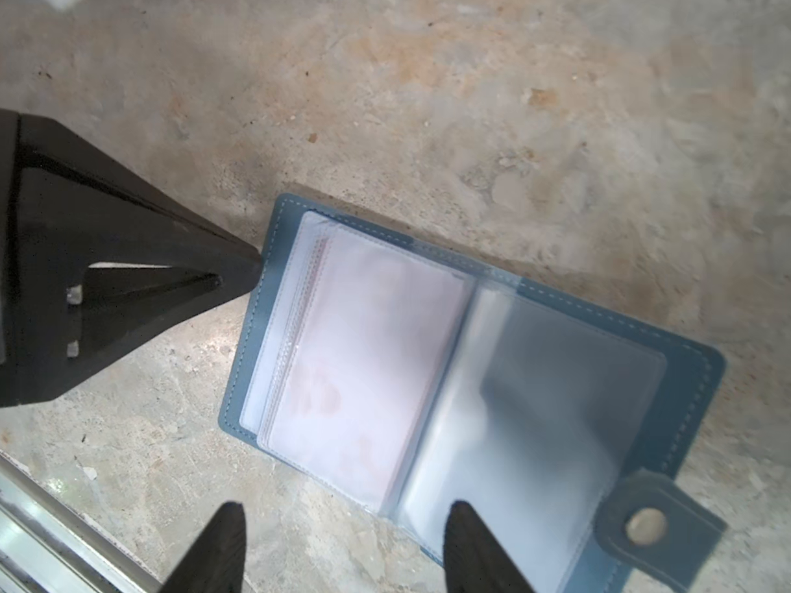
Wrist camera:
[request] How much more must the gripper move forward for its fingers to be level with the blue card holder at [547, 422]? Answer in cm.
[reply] 5.2 centimeters
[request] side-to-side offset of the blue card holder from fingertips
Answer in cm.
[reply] 7.5 centimeters right
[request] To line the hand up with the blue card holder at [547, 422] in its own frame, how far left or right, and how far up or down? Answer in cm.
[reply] 7.5 centimeters right, then 2.3 centimeters down
